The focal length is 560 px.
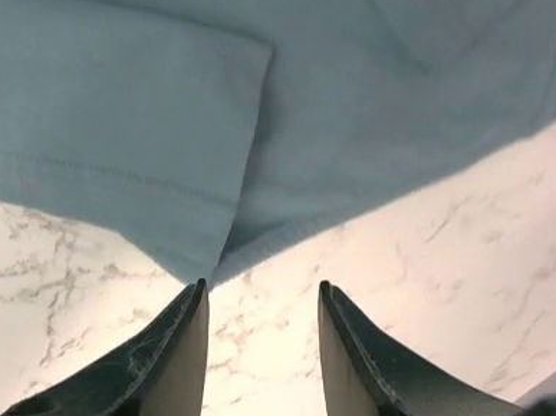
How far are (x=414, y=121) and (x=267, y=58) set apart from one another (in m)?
0.069

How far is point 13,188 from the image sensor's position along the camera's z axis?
8.82 inches

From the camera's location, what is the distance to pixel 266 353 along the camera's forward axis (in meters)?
0.286

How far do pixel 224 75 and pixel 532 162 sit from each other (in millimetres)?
147

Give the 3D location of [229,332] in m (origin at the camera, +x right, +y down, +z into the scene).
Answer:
(-0.024, 0.061, 0.276)

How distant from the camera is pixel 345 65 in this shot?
8.78 inches

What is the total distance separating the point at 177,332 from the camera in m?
0.108

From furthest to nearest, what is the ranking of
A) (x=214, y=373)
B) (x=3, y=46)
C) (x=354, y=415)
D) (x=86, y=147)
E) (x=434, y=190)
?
(x=214, y=373)
(x=434, y=190)
(x=86, y=147)
(x=3, y=46)
(x=354, y=415)

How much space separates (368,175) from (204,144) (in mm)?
74

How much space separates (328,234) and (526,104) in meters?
0.103

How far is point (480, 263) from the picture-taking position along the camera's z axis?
0.281m

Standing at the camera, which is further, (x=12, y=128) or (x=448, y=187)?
(x=448, y=187)

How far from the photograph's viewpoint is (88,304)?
256mm

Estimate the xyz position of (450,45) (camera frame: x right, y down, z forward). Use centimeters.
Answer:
(6.9, -6.5, 22.7)

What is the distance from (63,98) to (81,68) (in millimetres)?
14

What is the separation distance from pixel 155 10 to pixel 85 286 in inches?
4.90

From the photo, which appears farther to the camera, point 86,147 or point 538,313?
point 538,313

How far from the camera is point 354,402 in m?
0.088

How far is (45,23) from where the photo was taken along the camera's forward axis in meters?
0.199

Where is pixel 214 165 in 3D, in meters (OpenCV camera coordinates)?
(-0.025, -0.017, 0.224)

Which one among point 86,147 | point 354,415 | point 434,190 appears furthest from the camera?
point 434,190

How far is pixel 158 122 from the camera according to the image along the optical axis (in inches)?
8.64

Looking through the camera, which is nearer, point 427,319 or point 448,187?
point 448,187
